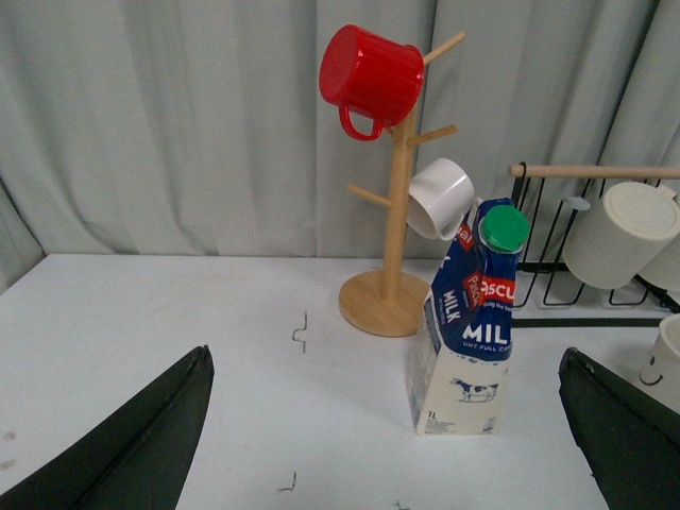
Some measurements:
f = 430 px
With the picture turned half a revolution, where would the gripper lie relative to the small white mug at (x=657, y=379), left or right?
right
On a mirror-reversed display of this view, which side of the cup would the small white mug at (x=657, y=379) show up on, left or right?
left
